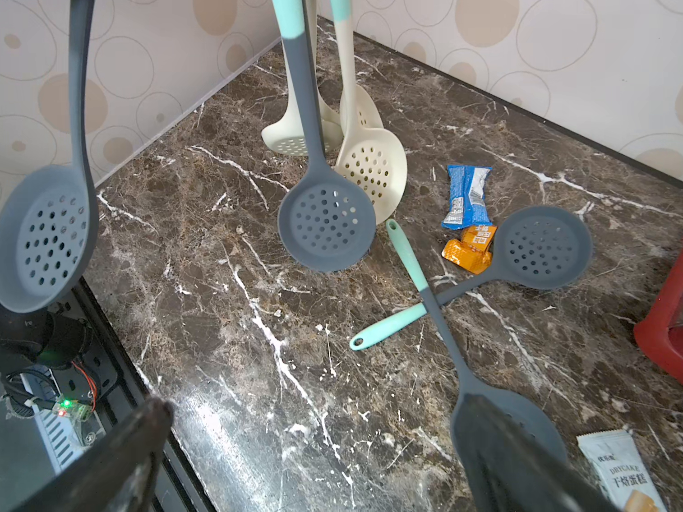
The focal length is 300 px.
Prompt: Which direction, up or down in its own view, must the hand go to point right at the white packet? Tell me briefly.
Response: In the picture, down.

Prompt: sideways move needed to align with the white packet? Tell me briefly.
Response: Roughly 30.2 centimeters to the right.

Prompt: Depth reading at the white packet? Tell me briefly.
Response: 31.1 centimeters, roughly.

